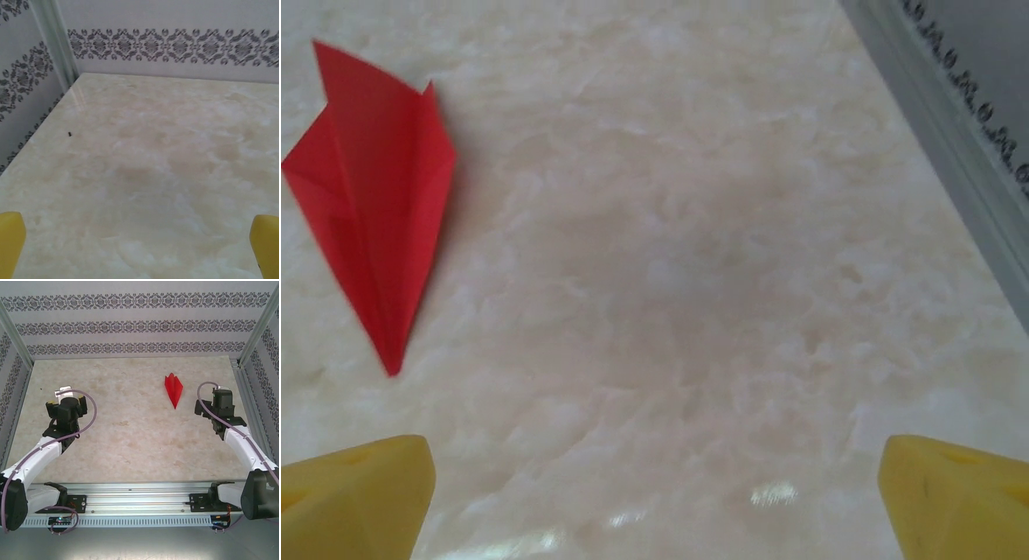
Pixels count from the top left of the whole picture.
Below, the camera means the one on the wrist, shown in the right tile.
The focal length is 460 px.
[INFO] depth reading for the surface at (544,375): 0.240 m
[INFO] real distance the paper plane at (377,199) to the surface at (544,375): 0.141 m
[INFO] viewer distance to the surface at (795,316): 0.256 m
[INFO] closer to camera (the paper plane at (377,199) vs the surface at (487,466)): The surface at (487,466)
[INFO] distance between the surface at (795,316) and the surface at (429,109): 0.274 m
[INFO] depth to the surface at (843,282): 0.265 m
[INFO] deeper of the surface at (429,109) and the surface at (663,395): The surface at (429,109)
